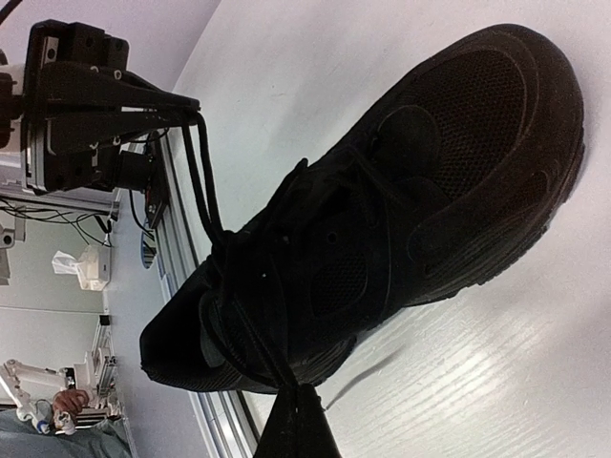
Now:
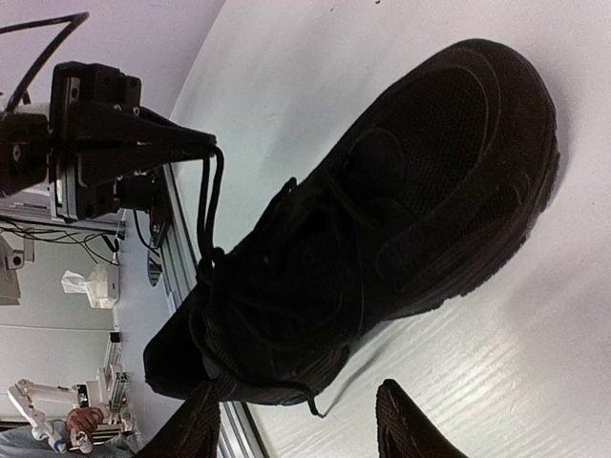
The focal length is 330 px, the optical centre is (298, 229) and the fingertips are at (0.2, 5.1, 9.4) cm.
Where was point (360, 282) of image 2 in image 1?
[385, 263]
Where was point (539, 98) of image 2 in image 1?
[571, 88]
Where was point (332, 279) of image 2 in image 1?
[357, 259]
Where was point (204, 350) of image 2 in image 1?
[211, 336]
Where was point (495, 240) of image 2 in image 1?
[522, 228]
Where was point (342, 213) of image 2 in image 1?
[371, 189]
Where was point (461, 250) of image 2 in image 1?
[491, 235]
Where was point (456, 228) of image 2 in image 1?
[490, 212]
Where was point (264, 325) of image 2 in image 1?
[280, 309]
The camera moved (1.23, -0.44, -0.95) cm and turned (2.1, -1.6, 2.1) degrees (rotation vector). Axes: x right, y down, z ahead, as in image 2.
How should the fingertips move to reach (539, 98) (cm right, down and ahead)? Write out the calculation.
In image 1: (571, 88)
Lens distortion: too large to triangulate
Depth: about 9.3 cm
Right of the camera: about 9.0 cm
Down from the camera: about -4.9 cm
Offset = (right, down, depth) - fingertips = (9.0, -4.9, 9.3) - (0.2, 5.1, 9.4) = (8.8, -10.0, -0.1) cm
Is that point where the fingertips would close? no
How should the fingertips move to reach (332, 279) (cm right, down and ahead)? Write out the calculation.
In image 1: (357, 259)
Lens distortion: small
With the camera's turn undone = (357, 259) rotated by (-2.1, 1.6, -2.1) degrees = (368, 269)
Shift in x = 368 - 332 = 36 px
Pixels from centre = 368 - 298 = 70 px
Depth = (focal length * move right - pixels from centre * move ahead) / shift = (330 * 1.23 - 70 * (-0.95)) / 36 = (405.9 - (-66.5)) / 36 = 472.4 / 36 = 13.1 cm
Right of the camera = (x - centre x) * depth / focal length = (332 - 298) * 13.1 / 330 = 1.3 cm
Down from the camera = (y - centre y) * depth / focal length = (279 - 229) * 13.1 / 330 = 2.0 cm
Offset = (right, down, depth) - fingertips = (1.3, 2.0, 13.1) - (0.2, 5.1, 9.4) = (1.1, -3.1, 3.7) cm
Is that point where the fingertips would close? no
